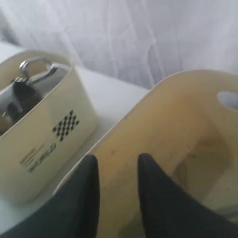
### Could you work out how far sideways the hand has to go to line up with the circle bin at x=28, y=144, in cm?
11.3 centimetres left.

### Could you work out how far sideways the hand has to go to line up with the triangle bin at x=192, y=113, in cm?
11.5 centimetres right.

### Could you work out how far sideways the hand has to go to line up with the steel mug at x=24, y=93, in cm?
13.8 centimetres left.

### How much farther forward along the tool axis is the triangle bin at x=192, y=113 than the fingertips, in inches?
About 8.5 inches.

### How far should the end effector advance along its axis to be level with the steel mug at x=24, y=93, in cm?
About 28.0 centimetres.

